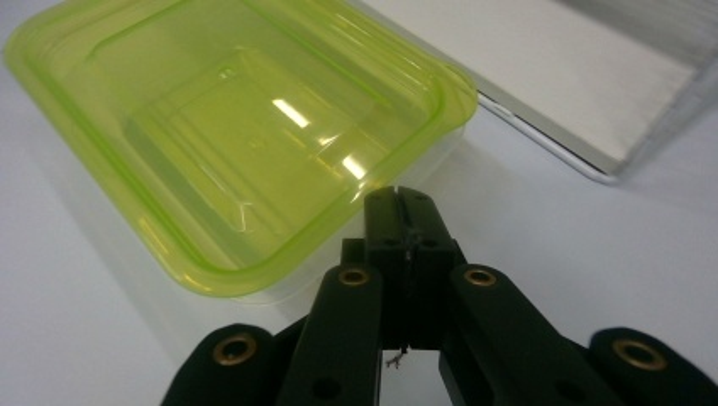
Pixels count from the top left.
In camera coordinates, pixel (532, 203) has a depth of 16 centimetres.
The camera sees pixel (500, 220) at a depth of 16 centimetres.
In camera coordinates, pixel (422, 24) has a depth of 19 centimetres.
